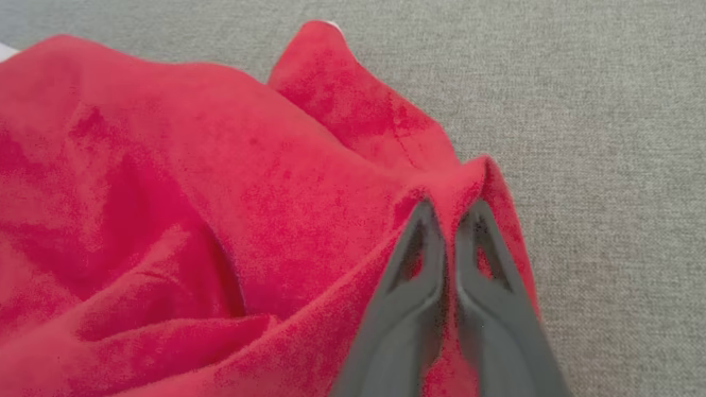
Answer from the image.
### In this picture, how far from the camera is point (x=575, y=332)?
5.5 in

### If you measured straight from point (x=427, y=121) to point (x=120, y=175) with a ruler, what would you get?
4.0 in

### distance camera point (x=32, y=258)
7.3 in

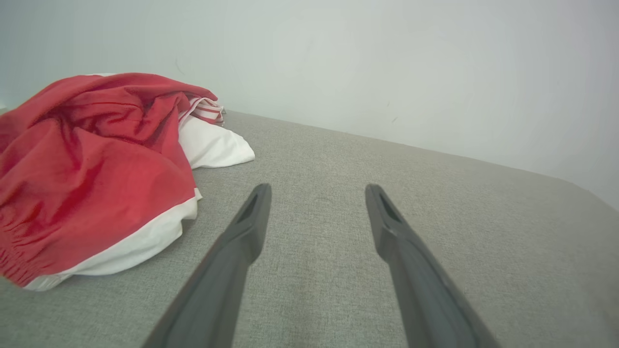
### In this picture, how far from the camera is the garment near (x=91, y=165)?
6.8 in

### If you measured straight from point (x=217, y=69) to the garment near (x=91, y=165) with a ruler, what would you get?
20.4 in

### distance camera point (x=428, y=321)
2.4 in

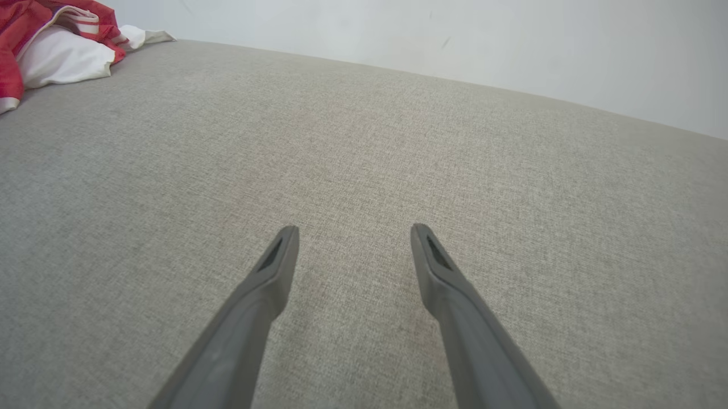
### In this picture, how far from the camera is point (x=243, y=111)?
9.2 in

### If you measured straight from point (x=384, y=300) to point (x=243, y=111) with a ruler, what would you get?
8.0 in

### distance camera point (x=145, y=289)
5.3 in

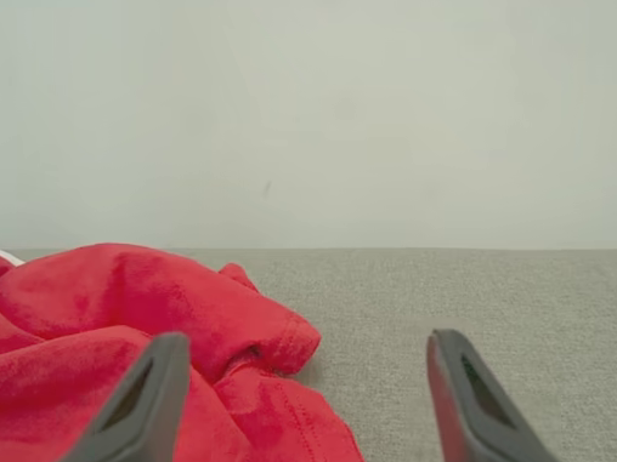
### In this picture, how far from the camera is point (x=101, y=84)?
26.9 in

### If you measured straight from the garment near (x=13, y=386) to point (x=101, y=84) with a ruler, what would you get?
19.7 in

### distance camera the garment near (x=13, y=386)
9.7 in

